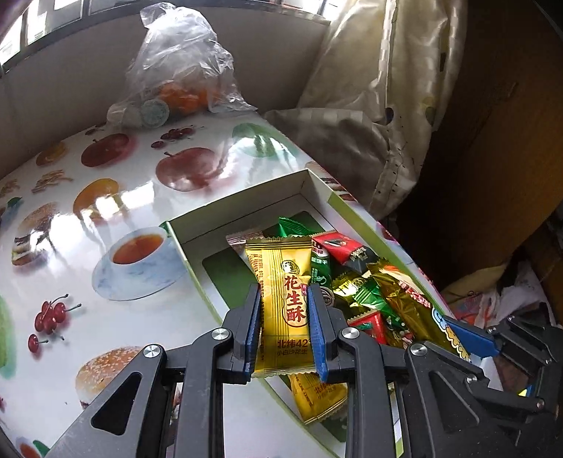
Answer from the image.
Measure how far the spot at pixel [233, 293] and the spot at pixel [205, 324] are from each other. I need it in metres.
0.033 metres or so.
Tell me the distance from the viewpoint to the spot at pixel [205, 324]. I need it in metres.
Looks like 0.151 metres.
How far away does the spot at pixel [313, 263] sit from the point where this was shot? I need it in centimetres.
It's 17.5 centimetres away.
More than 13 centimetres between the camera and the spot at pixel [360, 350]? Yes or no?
no
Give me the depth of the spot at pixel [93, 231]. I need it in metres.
The camera is 0.169 metres from the spot at pixel [93, 231].
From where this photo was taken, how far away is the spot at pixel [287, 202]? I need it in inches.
The depth is 9.3 inches.
